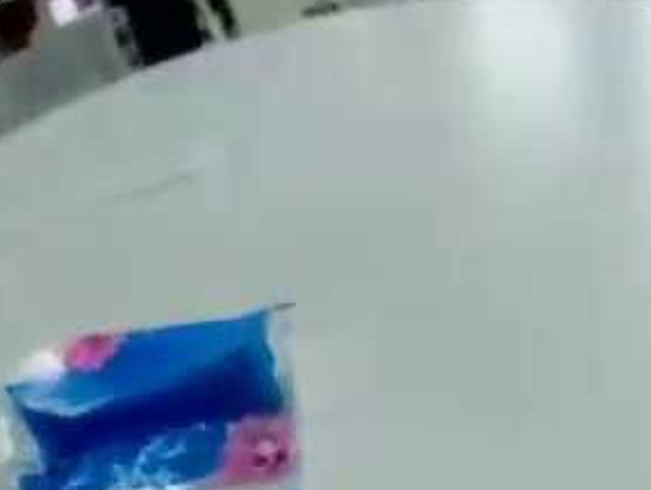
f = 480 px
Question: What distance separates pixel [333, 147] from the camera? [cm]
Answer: Approx. 38.3 cm.

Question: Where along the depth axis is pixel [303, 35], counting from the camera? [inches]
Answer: Approx. 30.1 in.

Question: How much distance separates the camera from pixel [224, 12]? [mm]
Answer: Approx. 2673 mm.

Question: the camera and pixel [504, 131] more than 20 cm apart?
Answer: Yes.

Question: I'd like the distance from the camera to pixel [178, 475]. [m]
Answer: Approx. 0.163 m.

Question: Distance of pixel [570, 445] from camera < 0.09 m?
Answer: No.

